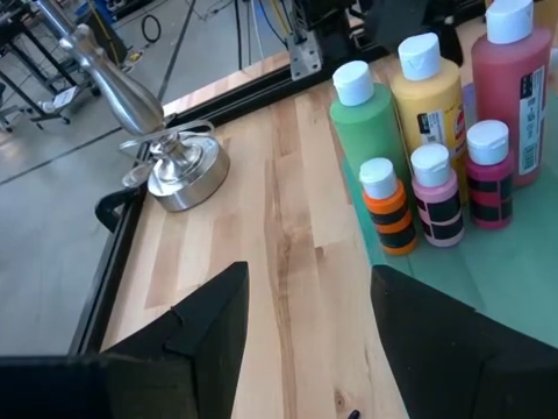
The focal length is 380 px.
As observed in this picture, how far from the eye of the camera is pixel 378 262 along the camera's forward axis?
1.170 ft

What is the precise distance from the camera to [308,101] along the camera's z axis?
1.942 ft

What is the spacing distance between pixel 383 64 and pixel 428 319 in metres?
0.566

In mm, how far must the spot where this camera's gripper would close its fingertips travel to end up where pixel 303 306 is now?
262

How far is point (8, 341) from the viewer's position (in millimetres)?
1965

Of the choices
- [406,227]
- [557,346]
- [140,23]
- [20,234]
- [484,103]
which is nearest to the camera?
[557,346]

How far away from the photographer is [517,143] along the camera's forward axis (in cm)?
30.1

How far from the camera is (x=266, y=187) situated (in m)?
0.499

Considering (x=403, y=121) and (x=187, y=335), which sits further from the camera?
(x=403, y=121)

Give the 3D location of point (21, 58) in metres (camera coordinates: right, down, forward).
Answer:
(-2.574, -1.504, 3.717)

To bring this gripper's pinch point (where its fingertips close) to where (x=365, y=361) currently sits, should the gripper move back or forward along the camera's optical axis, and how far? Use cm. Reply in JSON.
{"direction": "forward", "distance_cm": 19.4}

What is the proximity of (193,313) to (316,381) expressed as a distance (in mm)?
271

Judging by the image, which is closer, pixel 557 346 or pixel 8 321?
pixel 557 346

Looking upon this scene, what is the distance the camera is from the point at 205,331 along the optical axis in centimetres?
6.6

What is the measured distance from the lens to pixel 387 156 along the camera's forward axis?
1.007 ft

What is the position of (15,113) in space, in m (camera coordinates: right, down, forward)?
(-3.087, -1.124, 4.356)

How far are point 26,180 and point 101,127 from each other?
2.681ft

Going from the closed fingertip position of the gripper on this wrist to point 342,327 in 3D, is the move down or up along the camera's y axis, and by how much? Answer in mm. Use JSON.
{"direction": "down", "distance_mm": 84}

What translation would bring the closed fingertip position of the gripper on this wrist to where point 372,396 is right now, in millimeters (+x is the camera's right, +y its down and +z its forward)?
(62, 123, 176)

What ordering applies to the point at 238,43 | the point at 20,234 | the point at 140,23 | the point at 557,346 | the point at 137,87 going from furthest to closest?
the point at 140,23
the point at 238,43
the point at 20,234
the point at 137,87
the point at 557,346

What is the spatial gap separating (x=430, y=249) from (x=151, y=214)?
40.3 cm

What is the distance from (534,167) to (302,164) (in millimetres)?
258

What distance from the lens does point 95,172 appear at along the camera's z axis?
2.853 meters

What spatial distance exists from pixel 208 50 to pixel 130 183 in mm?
3322

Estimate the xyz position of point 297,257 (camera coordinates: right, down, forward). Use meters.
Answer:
(0.019, 0.052, 0.403)

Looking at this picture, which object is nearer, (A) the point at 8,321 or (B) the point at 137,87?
(B) the point at 137,87

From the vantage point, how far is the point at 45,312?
6.560ft
